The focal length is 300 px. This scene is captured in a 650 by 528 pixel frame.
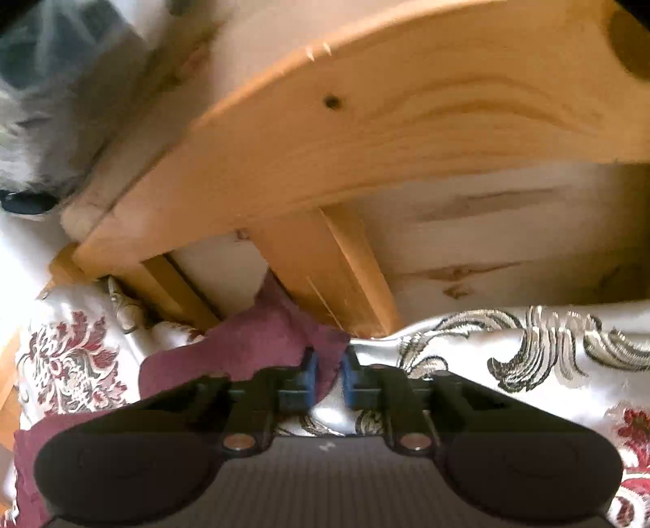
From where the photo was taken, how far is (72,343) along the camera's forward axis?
0.223 metres

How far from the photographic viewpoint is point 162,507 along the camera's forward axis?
0.033 metres

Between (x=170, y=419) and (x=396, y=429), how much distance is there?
5.3 centimetres

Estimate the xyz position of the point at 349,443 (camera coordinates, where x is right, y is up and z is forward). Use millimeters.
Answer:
(4, -33, 56)

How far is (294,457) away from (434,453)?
0.093ft

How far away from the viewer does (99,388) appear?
8.12 inches

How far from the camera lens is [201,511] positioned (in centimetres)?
3.4

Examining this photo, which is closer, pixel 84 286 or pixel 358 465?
pixel 358 465

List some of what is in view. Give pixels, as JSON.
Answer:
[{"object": "wooden slat", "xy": [325, 268]}]

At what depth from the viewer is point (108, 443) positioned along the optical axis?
1.74 inches

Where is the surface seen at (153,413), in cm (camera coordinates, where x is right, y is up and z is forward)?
(-4.3, -3.2, 6.0)

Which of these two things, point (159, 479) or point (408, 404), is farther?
point (408, 404)

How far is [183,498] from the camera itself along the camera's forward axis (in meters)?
0.036

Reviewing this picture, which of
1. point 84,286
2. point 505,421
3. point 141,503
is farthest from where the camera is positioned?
point 84,286

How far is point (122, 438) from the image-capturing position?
4.7 centimetres

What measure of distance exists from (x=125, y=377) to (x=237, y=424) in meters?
0.224

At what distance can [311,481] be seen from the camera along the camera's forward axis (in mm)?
45

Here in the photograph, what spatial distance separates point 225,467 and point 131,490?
0.019m
